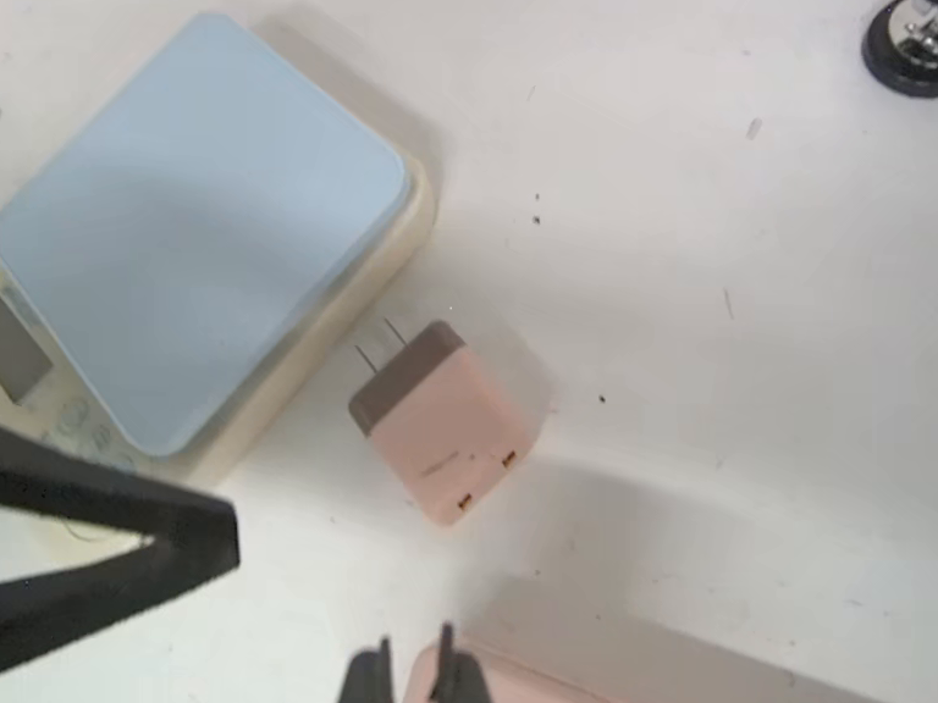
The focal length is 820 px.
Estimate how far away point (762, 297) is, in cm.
26.7
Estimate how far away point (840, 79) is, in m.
0.29
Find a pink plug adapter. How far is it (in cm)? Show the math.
Location: (447, 429)
Edges: (392, 358), (491, 487)
Size in the image = √((491 - 392)² + (487 - 358)²) = 163 px
True size ≈ 4.7 cm
Distance from the camera = focal length · true size / size in the image = 820 · 4.7 / 163 = 23.6 cm
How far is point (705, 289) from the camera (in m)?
0.27
